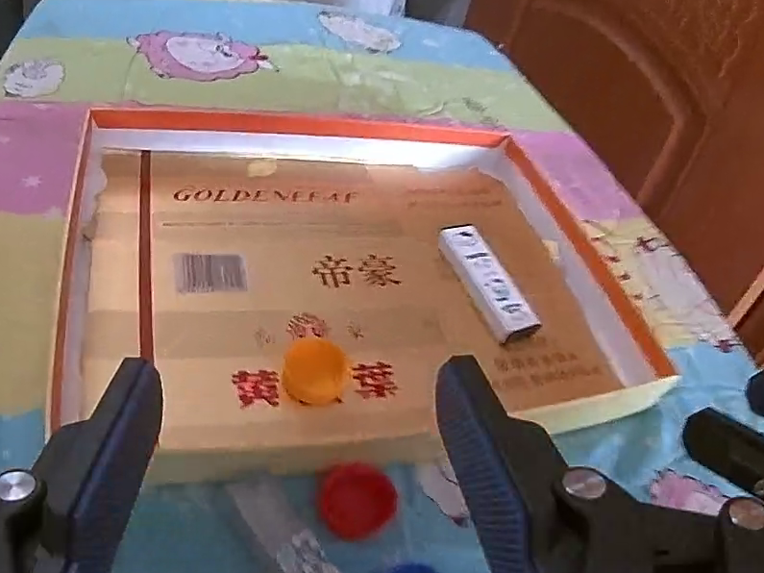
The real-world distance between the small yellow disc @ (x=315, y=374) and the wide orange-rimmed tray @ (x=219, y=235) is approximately 10 centimeters.
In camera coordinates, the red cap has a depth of 21 centimeters.
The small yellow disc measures 3 centimeters across.
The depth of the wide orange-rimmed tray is 32 centimeters.
